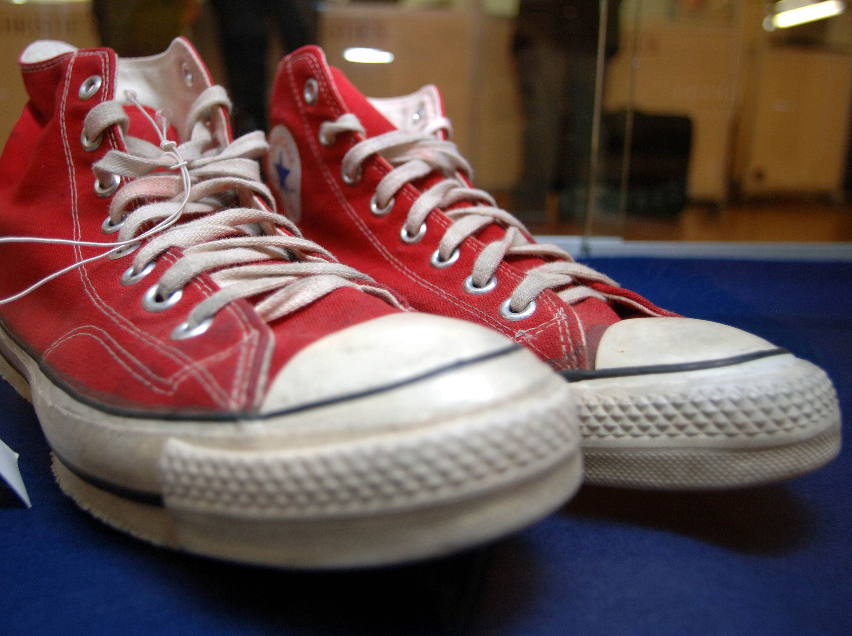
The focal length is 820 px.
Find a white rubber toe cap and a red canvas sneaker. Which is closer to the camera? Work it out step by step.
White rubber toe cap: at (410, 367), depth ≈ 20.4 cm
Red canvas sneaker: at (539, 294), depth ≈ 28.4 cm
Comparison: 20.4 < 28.4
Closer: white rubber toe cap
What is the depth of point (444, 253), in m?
0.305
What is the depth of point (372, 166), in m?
0.328
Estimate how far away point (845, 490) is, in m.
0.264
